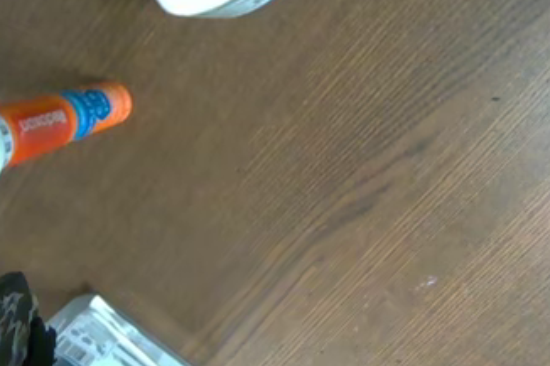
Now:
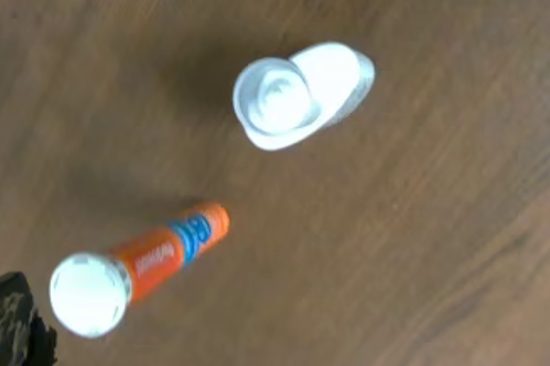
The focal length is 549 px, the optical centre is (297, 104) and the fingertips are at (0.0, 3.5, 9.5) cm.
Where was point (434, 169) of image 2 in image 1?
[348, 67]
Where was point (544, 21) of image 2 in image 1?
out of view
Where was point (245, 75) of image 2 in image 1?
out of view
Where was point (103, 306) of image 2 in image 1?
out of view
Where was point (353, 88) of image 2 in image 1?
out of view
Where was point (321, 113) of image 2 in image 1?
out of view
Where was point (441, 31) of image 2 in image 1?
out of view
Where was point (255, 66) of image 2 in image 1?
out of view
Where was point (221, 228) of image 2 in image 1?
[123, 109]
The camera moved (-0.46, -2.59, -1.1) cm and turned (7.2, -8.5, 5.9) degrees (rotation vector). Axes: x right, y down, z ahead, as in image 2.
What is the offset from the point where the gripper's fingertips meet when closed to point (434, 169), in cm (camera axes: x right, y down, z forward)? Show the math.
Same point in image 1: (348, 67)
Lens distortion: small
Corrected for the turn = (348, 67) rotated by (-7.2, 8.5, -5.9) degrees = (431, 127)
Parallax in y = 127 − 169 = -42 px
Pixels from centre = 127 − 104 = 23 px
Depth = (focal length × move down − pixels from centre × move ahead) ÷ parallax = (549 × (-2.59) − 23 × (-1.1)) ÷ (-42) = (-1421.91 − (-25.3)) ÷ (-42) = -1396.61 ÷ (-42) = 33.3 cm
Right of the camera = (x − centre x) × depth ÷ focal length = (434 − 297) × 33.3 ÷ 549 = 8.3 cm
Down from the camera = (y − centre y) × depth ÷ focal length = (169 − 104) × 33.3 ÷ 549 = 3.9 cm
From the fingertips = (right, down, depth) − fingertips = (8.3, 3.9, 33.3) − (0.0, 3.5, 9.5) = (8.3, 0.4, 23.8) cm
Would the fingertips close on that exact spot? no
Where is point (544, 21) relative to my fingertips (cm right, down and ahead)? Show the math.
Same point in image 1: out of view, so can't triangulate
Depth by eye ≈ 31.0 cm
Right of the camera = (x − centre x) × depth ÷ focal length = (544 − 297) × 31.0 ÷ 549 = 13.9 cm
Down from the camera = (y − centre y) × depth ÷ focal length = (21 − 104) × 31.0 ÷ 549 = -4.7 cm
From the fingertips = (right, down, depth) − fingertips = (13.9, -4.7, 31.0) − (0.0, 3.5, 9.5) = (13.9, -8.2, 21.5) cm
Would the fingertips close on that exact spot? no
